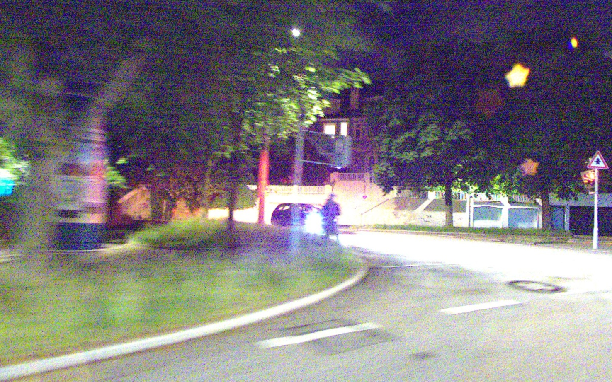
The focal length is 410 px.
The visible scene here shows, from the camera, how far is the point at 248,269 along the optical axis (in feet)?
22.7

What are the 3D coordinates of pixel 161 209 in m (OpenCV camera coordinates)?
(-14.73, 1.81, 42.95)

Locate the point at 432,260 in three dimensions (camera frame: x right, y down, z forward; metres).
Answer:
(3.42, 1.81, 10.73)

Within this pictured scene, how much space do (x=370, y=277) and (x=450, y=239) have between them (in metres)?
10.4

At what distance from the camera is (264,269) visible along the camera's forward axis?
7.70 meters

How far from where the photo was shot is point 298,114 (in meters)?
12.0

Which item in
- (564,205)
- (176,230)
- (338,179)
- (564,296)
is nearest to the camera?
(564,296)

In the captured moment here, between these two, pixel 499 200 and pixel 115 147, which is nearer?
pixel 115 147

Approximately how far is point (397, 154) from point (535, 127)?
27.0 ft

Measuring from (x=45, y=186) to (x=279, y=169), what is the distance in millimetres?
36866

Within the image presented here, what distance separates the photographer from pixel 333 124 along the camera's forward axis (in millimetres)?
47262

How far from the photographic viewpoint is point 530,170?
2365 centimetres

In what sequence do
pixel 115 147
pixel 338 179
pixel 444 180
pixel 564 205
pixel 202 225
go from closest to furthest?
pixel 202 225 < pixel 115 147 < pixel 444 180 < pixel 564 205 < pixel 338 179

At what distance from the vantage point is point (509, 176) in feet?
94.6

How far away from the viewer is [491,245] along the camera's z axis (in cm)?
1547

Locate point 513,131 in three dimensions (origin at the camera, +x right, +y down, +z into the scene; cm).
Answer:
(1319, -363, 2530)

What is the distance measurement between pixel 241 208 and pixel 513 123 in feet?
83.2

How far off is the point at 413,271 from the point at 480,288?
1.89 metres

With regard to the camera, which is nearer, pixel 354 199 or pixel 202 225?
pixel 202 225

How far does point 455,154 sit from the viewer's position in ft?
76.5

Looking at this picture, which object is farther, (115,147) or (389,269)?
(115,147)

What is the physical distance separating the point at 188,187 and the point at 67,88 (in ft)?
106

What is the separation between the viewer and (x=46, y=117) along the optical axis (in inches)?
239
